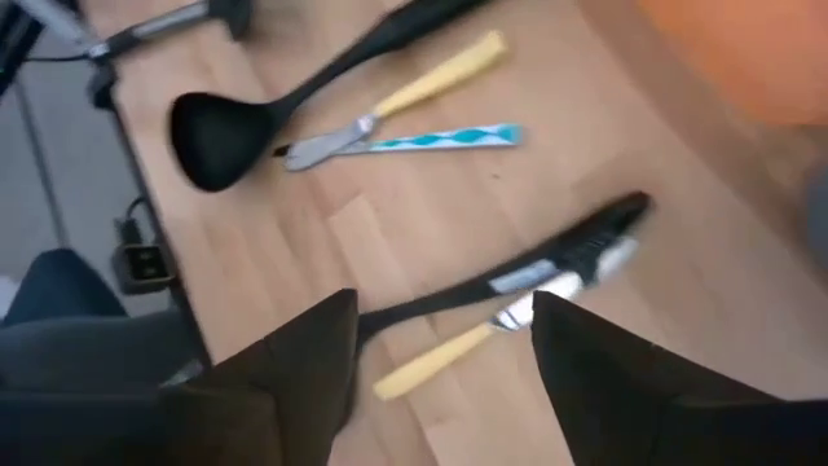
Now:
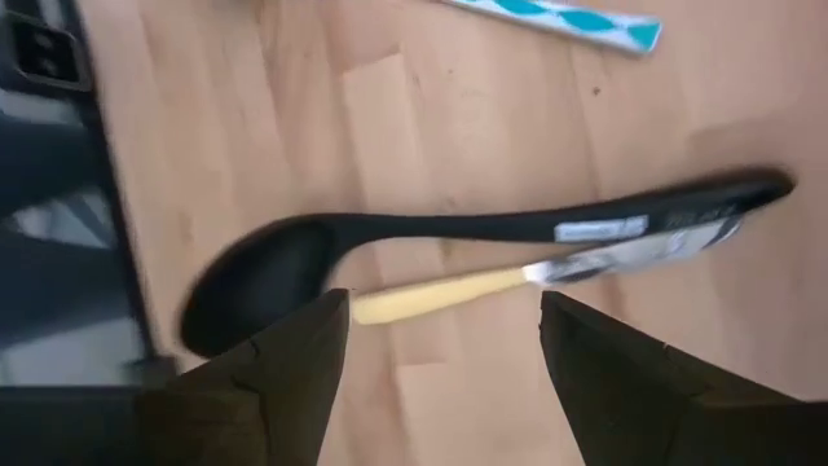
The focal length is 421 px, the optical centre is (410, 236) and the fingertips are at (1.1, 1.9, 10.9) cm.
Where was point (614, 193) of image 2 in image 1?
[530, 245]
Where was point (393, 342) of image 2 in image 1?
[415, 409]
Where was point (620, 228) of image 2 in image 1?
[537, 271]
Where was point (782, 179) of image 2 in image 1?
[640, 199]
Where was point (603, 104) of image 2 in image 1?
[504, 184]
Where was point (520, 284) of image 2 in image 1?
[492, 334]
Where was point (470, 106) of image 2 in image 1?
[416, 214]
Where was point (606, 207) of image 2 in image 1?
[524, 257]
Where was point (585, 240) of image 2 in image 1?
[517, 287]
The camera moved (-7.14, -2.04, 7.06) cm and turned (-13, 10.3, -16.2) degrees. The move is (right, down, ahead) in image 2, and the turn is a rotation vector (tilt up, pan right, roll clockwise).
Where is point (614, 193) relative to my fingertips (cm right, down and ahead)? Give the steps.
Same point in image 1: (530, 245)
Lens distortion: small
Corrected for the turn = (530, 245) rotated by (13, -10.3, 16.2) degrees = (459, 173)
Shift in x = 459 − 614 = -155 px
Pixels from centre = 459 − 410 = 49 px
Depth = (focal length × move right − pixels from centre × move ahead) / shift = (421 × (-7.14) − 49 × 7.06) / (-155) = (-3005.94 − 345.94) / (-155) = -3351.88 / (-155) = 21.6 cm
Right of the camera = (x − centre x) × depth / focal length = (614 − 410) × 21.6 / 421 = 10.5 cm
Down from the camera = (y − centre y) × depth / focal length = (193 − 236) × 21.6 / 421 = -2.2 cm
Offset = (right, down, depth) − fingertips = (10.5, -2.2, 21.6) − (1.1, 1.9, 10.9) = (9.4, -4.1, 10.7) cm
Between the fingers? no
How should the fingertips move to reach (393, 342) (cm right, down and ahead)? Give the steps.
Same point in image 1: (415, 409)
Lens distortion: small
Corrected for the turn = (415, 409) rotated by (13, -10.3, 16.2) degrees = (308, 293)
Shift in x = 308 − 393 = -85 px
Pixels from centre = 308 − 410 = -102 px
Depth = (focal length × move right − pixels from centre × move ahead) / shift = (421 × (-7.14) − (-102) × 7.06) / (-85) = (-3005.94 − (-720.12)) / (-85) = -2285.82 / (-85) = 26.9 cm
Right of the camera = (x − centre x) × depth / focal length = (393 − 410) × 26.9 / 421 = -1.1 cm
Down from the camera = (y − centre y) × depth / focal length = (342 − 236) × 26.9 / 421 = 6.8 cm
Offset = (right, down, depth) − fingertips = (-1.1, 6.8, 26.9) − (1.1, 1.9, 10.9) = (-2.2, 4.9, 16.0) cm
Between the fingers? no
